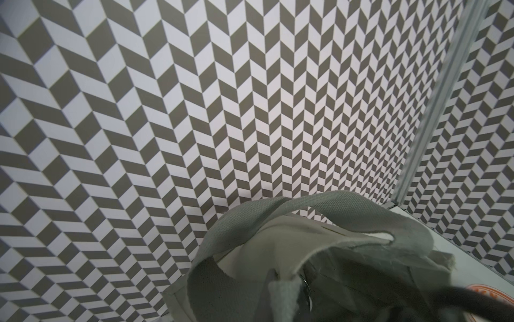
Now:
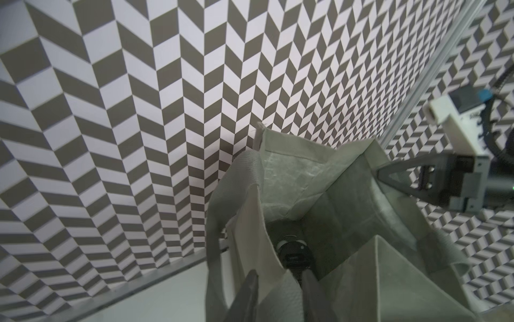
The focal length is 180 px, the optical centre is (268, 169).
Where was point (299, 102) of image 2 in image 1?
[281, 134]
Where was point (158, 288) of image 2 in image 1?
out of view
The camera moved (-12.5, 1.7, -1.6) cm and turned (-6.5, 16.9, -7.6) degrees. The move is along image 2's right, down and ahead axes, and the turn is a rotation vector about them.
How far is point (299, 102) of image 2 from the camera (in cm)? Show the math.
Match in image 1: (281, 134)
Lens distortion: small
Without the rotation = (281, 134) rotated by (6.5, -16.9, 7.6) degrees = (233, 110)
Shift in x = 233 - 299 = -66 px
Pixels from centre = 233 - 268 = -35 px
Depth = (focal length · move right - pixels from centre · move ahead) / shift = (180 · (-12.5) - (-35) · (-1.6)) / (-66) = (-2250 - 56) / (-66) = -2306 / (-66) = 34.9 cm
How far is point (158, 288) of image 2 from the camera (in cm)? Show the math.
Match in image 1: out of view, so can't triangulate
Estimated depth ≈ 35.5 cm
